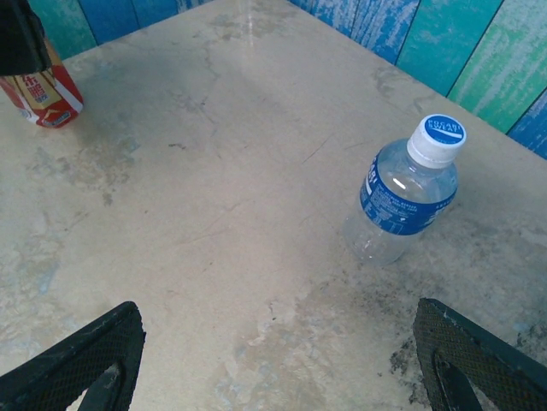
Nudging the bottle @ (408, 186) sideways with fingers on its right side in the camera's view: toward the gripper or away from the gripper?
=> toward the gripper
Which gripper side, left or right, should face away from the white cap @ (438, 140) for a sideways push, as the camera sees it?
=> left
